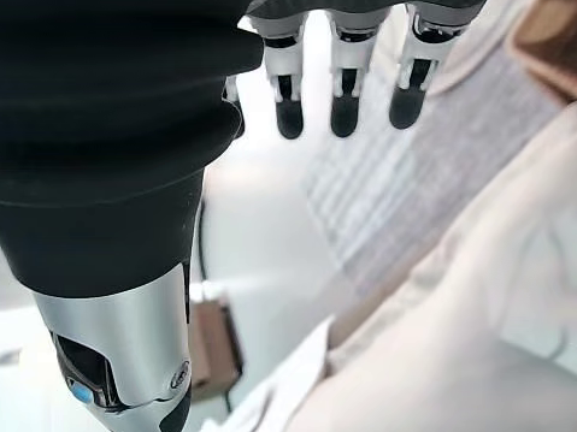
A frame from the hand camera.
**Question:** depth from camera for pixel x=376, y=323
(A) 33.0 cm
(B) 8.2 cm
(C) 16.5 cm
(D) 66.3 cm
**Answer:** D

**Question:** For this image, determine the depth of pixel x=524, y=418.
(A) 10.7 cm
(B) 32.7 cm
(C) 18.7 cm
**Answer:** B

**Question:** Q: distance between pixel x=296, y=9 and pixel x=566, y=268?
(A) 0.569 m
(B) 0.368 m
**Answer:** B

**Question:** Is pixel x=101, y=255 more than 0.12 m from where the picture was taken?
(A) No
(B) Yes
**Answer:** A

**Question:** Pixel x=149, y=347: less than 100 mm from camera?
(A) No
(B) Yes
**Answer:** B

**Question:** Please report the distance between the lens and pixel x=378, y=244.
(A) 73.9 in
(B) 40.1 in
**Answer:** B

